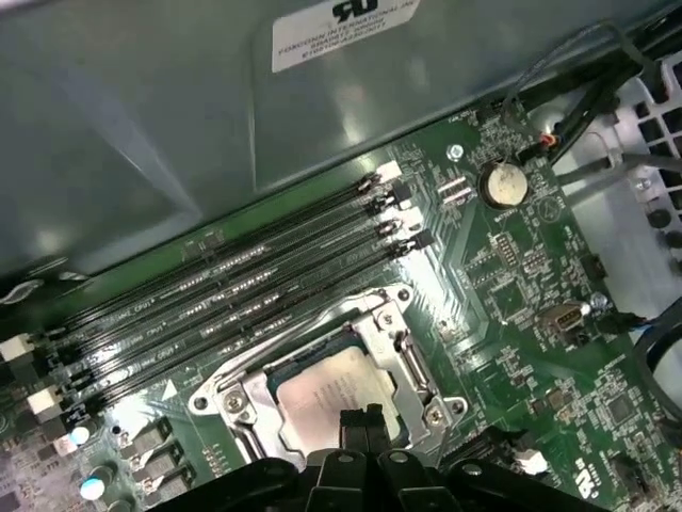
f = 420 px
Relative to the camera, the cpu near (x=324, y=396) sits at a depth of 6.6 inches.
In this image, the depth of the point at (x=241, y=480) is roughly 3.7 inches.
Measured from the camera, the point at (x=74, y=404) is 5.8 inches away.
The depth gap between the point at (x=50, y=166) and the farther point at (x=270, y=362) is 3.7 inches.
From the lens, the point at (x=372, y=254) is about 7.1 inches away.
Of the point at (x=344, y=38) and the point at (x=340, y=214), the camera is farther from the point at (x=340, y=214).
